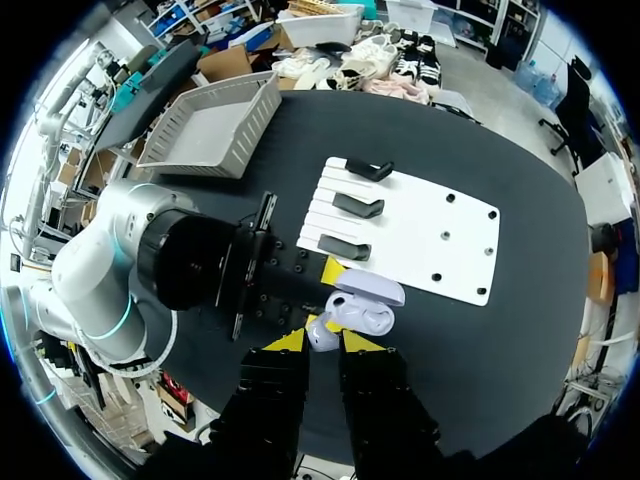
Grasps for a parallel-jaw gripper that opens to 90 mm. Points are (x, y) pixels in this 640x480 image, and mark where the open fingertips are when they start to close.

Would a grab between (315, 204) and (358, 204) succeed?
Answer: No

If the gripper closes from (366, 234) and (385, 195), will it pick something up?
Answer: Yes

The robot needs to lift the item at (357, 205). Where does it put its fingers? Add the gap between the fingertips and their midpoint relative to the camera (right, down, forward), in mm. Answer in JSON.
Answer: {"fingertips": [[354, 224], [361, 196]], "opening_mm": 42, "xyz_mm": [46, -56, 285]}

